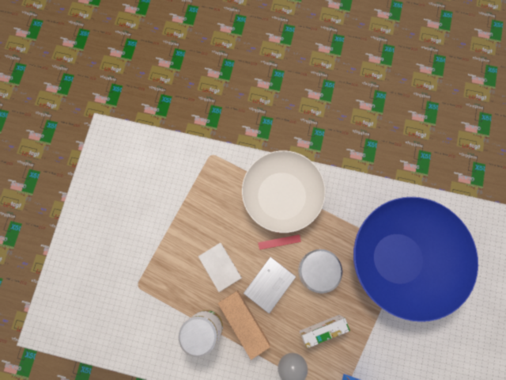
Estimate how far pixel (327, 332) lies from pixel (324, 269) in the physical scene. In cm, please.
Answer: 11.5
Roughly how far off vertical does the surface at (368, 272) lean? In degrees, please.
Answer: 44
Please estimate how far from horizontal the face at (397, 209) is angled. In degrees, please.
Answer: 59
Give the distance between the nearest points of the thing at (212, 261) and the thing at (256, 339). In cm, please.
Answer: 1.6
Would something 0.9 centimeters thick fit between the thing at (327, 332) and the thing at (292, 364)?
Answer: Yep
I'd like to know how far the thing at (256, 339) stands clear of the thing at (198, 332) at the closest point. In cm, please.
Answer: 1.5
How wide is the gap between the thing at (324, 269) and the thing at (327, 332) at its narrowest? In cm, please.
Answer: 5.1
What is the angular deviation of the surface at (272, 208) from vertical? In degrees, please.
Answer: 90
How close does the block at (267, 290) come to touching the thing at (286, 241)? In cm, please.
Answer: 1.9
